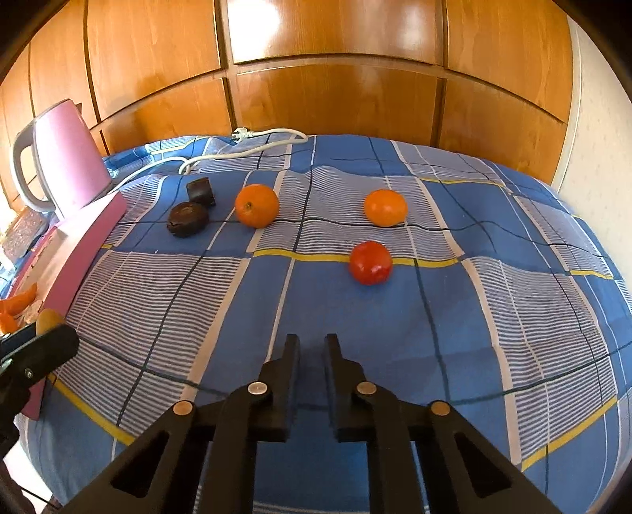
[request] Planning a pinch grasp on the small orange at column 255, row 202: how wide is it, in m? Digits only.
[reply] 0.038
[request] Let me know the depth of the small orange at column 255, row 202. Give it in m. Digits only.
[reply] 0.192
